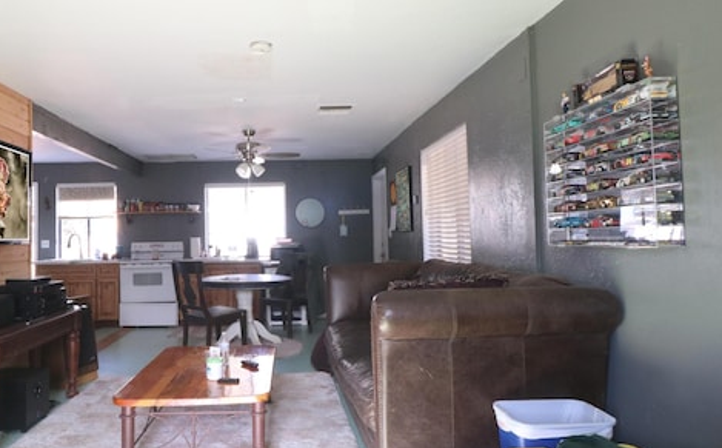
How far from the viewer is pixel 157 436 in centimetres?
259

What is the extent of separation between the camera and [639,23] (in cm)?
201

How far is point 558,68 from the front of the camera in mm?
2575

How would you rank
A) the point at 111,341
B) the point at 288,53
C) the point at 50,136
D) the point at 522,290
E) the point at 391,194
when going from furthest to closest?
the point at 391,194
the point at 111,341
the point at 50,136
the point at 288,53
the point at 522,290

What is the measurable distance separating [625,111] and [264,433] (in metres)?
2.18

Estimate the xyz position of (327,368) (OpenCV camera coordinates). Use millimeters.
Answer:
(-299, 1213, 3782)

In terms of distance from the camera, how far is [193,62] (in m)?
3.01

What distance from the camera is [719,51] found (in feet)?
5.45

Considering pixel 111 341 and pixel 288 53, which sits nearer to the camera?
pixel 288 53

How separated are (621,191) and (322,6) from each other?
166 centimetres

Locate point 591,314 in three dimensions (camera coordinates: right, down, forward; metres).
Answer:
(0.95, 0.38, 2.02)

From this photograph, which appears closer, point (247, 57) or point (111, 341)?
point (247, 57)

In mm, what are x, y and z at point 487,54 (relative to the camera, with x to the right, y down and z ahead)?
(829, -1139, 3204)

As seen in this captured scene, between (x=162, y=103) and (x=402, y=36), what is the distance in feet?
7.48

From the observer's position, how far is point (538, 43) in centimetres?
276

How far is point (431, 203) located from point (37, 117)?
12.3 feet

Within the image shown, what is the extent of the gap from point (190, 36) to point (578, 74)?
212cm

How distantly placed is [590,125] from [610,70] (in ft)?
0.90

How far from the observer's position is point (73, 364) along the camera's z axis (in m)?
3.23

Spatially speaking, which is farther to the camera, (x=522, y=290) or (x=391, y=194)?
(x=391, y=194)

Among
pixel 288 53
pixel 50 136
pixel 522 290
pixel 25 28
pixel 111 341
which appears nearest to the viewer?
pixel 522 290

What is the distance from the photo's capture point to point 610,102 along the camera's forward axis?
2066 mm

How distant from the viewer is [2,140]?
312 cm
